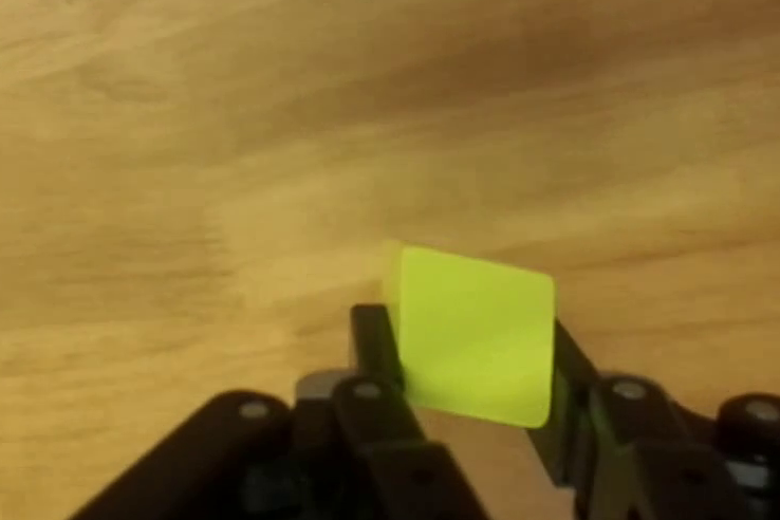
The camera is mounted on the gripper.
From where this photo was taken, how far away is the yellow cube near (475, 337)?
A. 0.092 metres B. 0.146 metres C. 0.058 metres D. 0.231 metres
B
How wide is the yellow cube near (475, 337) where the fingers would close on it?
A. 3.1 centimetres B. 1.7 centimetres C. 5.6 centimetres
A
